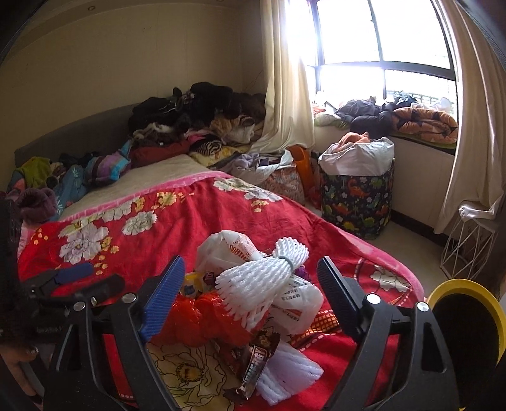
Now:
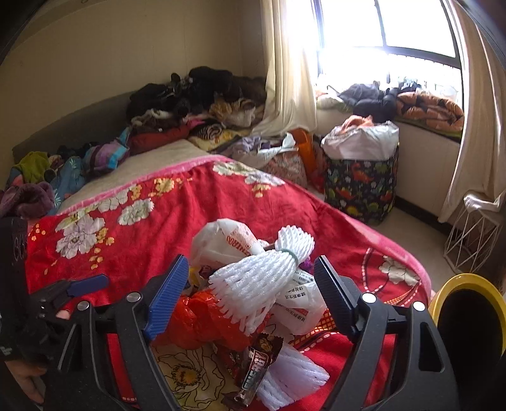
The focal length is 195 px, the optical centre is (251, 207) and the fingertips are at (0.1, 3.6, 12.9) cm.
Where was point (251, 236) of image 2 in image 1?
[251, 245]
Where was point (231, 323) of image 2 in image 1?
[234, 320]
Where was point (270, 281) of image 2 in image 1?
[268, 281]
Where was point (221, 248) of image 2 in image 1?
[224, 255]
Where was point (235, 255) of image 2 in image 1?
[237, 262]
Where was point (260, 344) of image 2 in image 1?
[259, 340]
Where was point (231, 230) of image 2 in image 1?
[233, 240]
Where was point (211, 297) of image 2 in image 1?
[216, 297]
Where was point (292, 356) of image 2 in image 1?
[288, 352]
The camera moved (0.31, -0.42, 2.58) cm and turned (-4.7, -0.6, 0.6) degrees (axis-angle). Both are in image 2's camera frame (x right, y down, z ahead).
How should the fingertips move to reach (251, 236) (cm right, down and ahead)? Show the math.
Match in image 1: (251, 245)
Lens distortion: small
Corrected for the turn = (251, 245) rotated by (4.7, 0.6, -0.6) degrees = (253, 229)
Parallax in y = 229 − 236 = -7 px, too small to triangulate
Depth ≈ 20.4 cm
Right of the camera = (x − centre x) × depth / focal length = (251 − 251) × 20.4 / 195 = 0.0 cm
Down from the camera = (y − centre y) × depth / focal length = (236 − 207) × 20.4 / 195 = 3.0 cm
From the fingertips = (right, down, depth) − fingertips = (0.0, 3.0, 20.4) − (0.1, 3.6, 12.9) = (-0.1, -0.6, 7.5) cm
Would closing now pinch that exact spot? no
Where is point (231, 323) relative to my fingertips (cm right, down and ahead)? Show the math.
Match in image 1: (234, 320)
Lens distortion: noticeable, but triangulation still works here
Corrected for the turn = (234, 320) rotated by (4.7, 0.6, -0.6) degrees = (238, 300)
Parallax in y = 300 − 323 = -23 px
Pixels from centre = 300 − 207 = 93 px
Depth = (focal length × move down − pixels from centre × move ahead) / parallax = (195 × (-0.42) − 93 × 2.58) / (-23) = (-81.9 − 239.94) / (-23) = -321.84 / (-23) = 14.0 cm
Right of the camera ≈ -1.7 cm
Down from the camera ≈ 9.6 cm
From the fingertips = (right, down, depth) − fingertips = (-1.7, 9.6, 14.0) − (0.1, 3.6, 12.9) = (-1.8, 6.0, 1.1) cm
Would closing now pinch that exact spot? no
